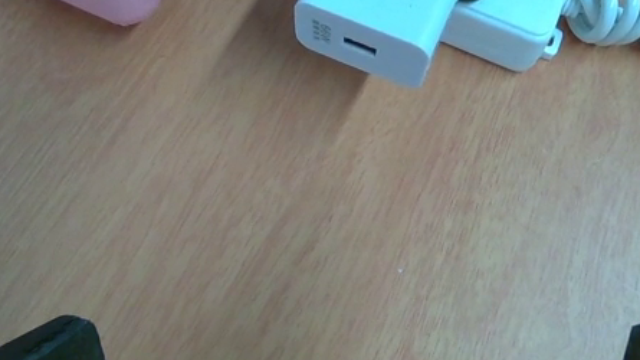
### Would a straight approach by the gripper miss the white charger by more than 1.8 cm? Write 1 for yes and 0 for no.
1

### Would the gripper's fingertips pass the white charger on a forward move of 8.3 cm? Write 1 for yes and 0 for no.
0

